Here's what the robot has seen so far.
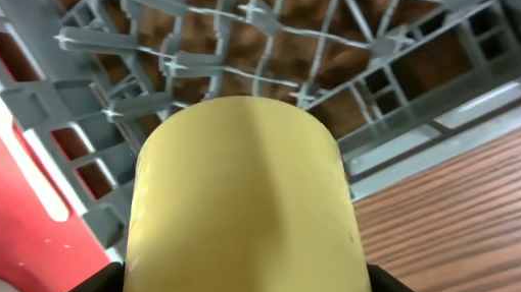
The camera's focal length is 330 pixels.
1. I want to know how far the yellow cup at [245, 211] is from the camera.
7.2 cm
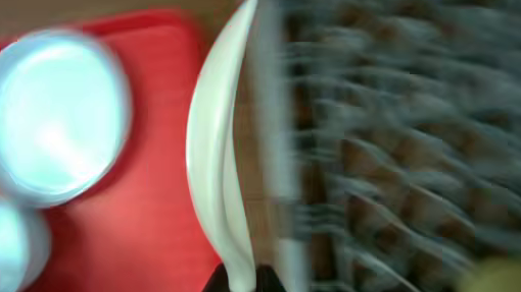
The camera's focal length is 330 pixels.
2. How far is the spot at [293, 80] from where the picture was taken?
32.4 cm
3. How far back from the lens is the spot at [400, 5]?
31.8 cm
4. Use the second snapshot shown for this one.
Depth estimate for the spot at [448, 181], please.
30.2 cm
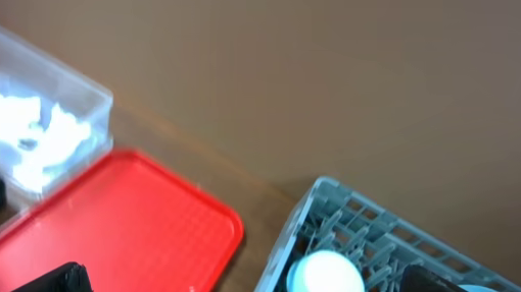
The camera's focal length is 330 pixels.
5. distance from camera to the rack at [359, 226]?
64.7 cm
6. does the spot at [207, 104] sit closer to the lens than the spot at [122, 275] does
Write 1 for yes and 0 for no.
0
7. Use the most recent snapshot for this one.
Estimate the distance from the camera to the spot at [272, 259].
53.4 cm
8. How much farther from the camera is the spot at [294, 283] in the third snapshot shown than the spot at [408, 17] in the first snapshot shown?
26.0 cm
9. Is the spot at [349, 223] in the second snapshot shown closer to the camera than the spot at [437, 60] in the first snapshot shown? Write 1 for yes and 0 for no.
0
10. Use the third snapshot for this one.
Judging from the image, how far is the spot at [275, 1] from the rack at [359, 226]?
43.4 cm
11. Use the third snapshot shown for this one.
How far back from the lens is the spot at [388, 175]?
58.7 cm
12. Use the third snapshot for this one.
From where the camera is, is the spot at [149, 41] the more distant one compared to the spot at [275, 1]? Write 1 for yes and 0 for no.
1
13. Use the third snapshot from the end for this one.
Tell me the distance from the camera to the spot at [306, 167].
8.5 cm
